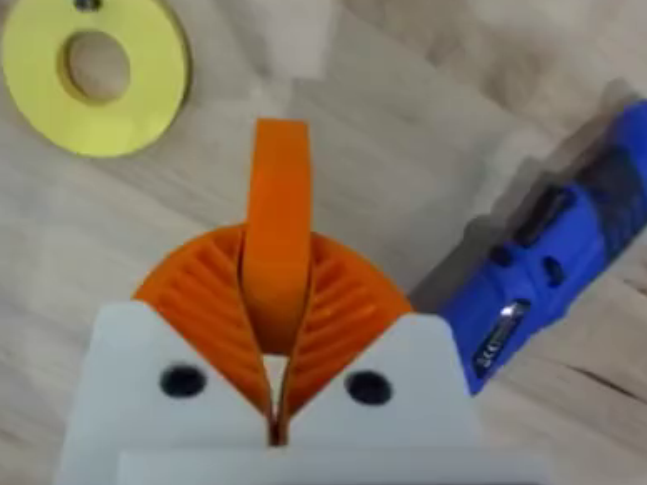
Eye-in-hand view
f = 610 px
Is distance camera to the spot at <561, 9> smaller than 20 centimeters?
no
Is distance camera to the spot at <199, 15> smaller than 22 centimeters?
no
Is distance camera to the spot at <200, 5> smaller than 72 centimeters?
yes
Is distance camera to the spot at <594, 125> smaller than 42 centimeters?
yes
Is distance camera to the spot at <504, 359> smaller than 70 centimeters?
yes
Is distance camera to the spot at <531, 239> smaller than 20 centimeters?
no
